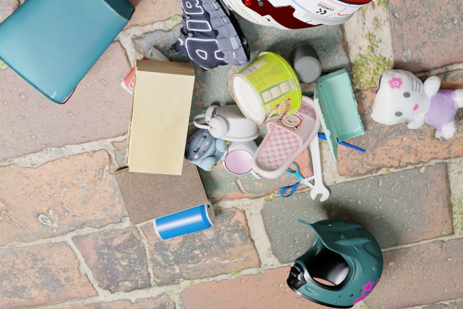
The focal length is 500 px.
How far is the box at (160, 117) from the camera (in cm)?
109.9
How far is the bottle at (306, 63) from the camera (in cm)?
105.8
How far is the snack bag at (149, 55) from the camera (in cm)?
112.2
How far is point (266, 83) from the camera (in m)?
1.01
